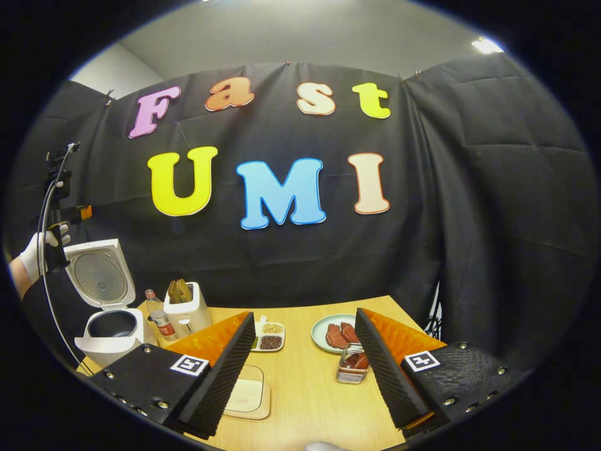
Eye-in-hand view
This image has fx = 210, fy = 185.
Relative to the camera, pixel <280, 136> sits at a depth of 30 inches.
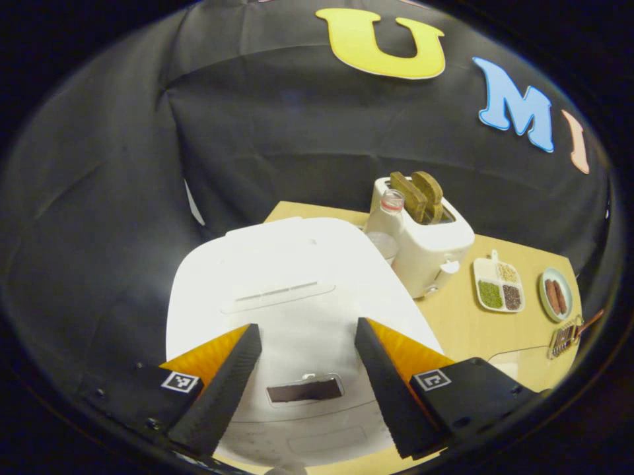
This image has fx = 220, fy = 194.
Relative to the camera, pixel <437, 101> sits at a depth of 15 inches.
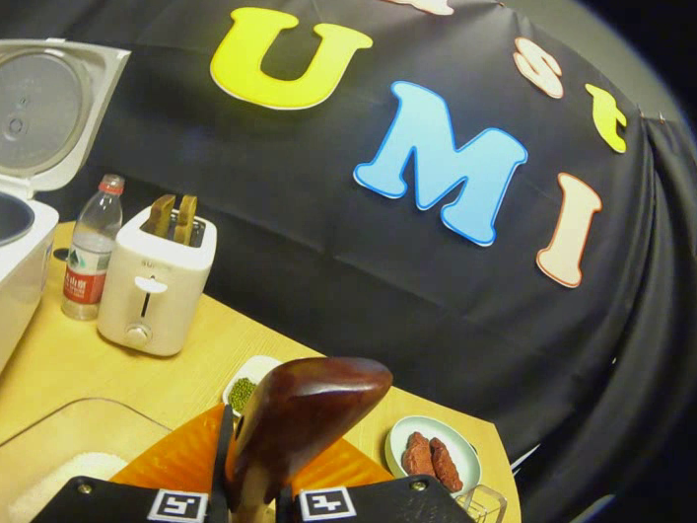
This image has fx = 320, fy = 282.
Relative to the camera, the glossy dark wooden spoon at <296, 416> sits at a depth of 2 inches.
